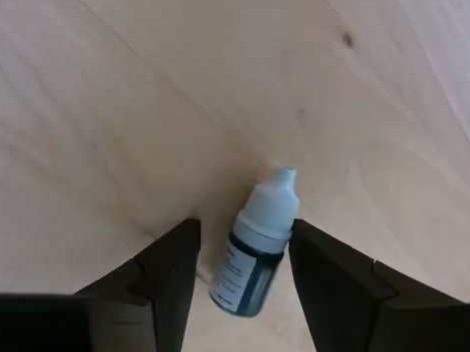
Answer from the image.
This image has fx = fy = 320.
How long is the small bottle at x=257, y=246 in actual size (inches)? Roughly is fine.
2 inches end to end.
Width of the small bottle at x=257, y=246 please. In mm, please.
17 millimetres or so.
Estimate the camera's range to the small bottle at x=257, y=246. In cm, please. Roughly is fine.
About 9 centimetres from the camera.
